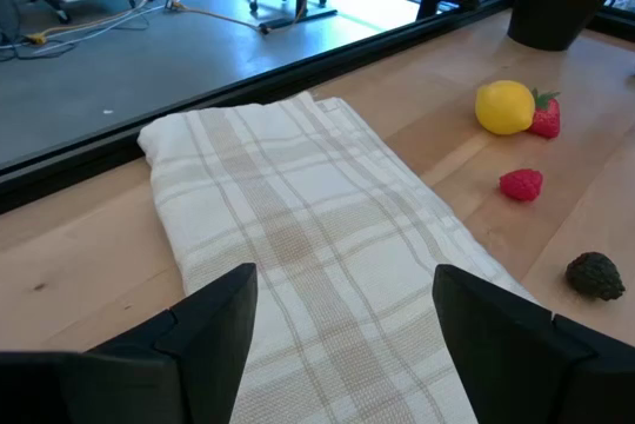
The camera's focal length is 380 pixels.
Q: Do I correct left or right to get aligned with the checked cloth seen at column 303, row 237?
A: Left.
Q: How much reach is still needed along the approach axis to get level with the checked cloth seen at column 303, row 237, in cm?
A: Approximately 10.5 centimetres.
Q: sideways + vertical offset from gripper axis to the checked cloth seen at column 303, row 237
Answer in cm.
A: Left 1.2 centimetres, down 3.1 centimetres.
